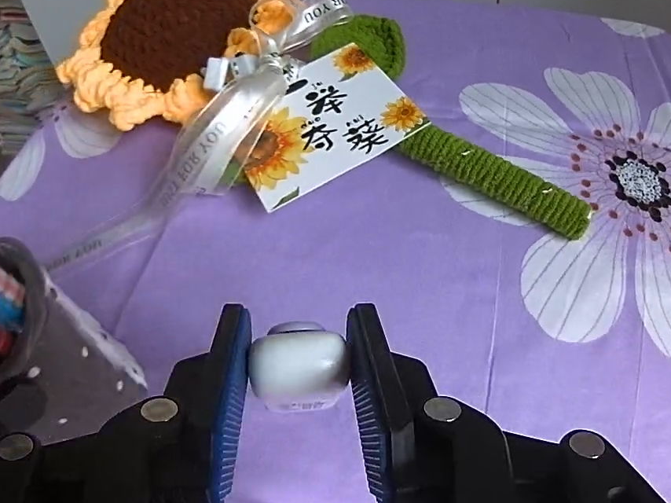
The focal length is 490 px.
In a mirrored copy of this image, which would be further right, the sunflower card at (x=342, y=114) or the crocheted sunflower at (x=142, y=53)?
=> The crocheted sunflower.
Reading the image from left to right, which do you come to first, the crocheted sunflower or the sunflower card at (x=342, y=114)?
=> The crocheted sunflower.
